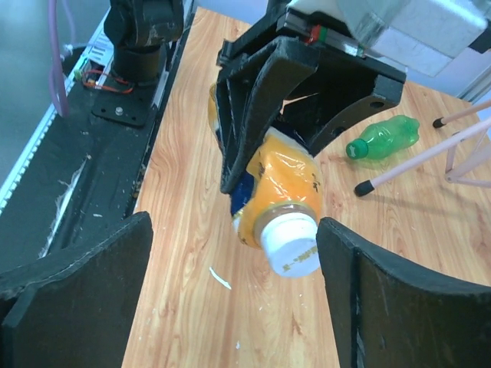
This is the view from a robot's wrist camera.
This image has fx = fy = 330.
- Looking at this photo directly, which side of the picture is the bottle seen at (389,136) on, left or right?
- right
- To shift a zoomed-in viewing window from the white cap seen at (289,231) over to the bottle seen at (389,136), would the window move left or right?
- right
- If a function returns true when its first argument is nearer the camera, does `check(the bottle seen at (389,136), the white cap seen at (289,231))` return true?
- no
